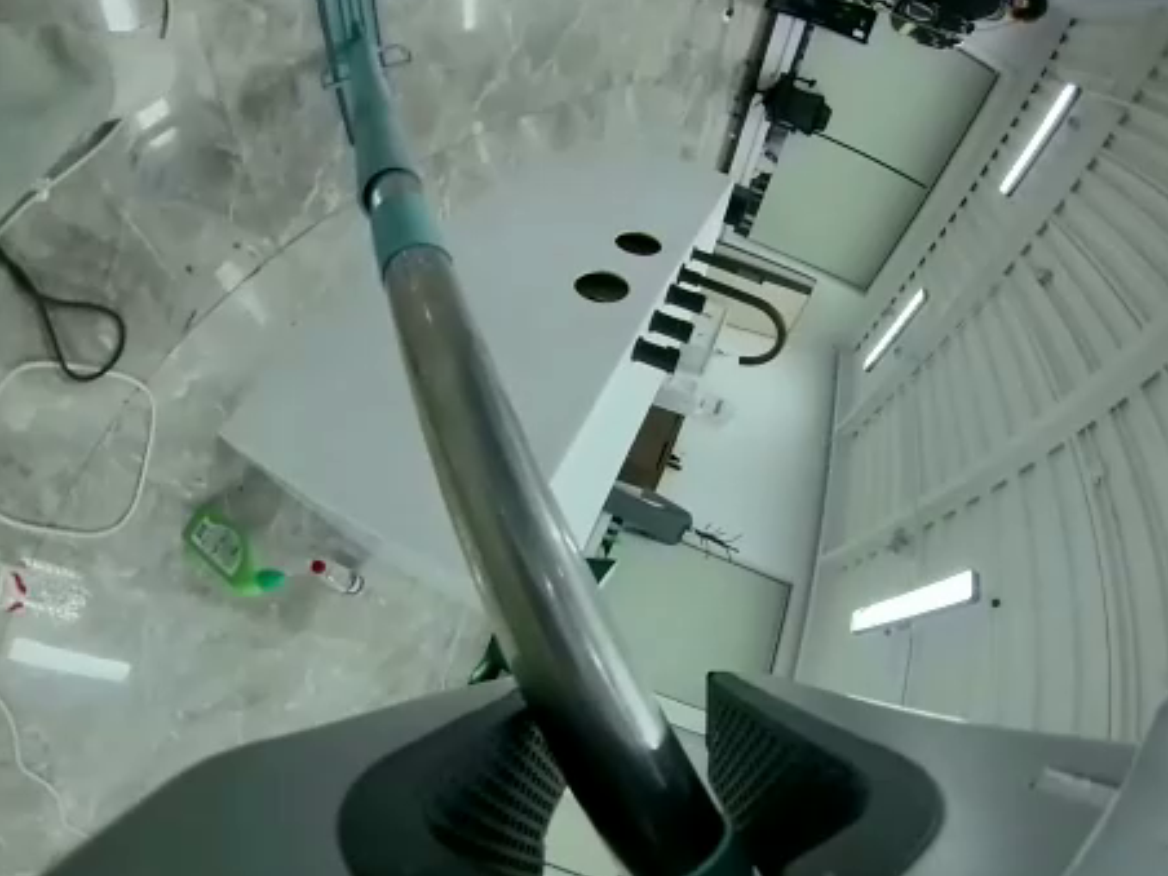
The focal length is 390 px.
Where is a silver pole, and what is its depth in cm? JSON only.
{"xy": [644, 799], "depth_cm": 8.0}
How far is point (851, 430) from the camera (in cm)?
473.7
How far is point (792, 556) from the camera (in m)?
4.243
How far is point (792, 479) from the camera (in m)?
4.646
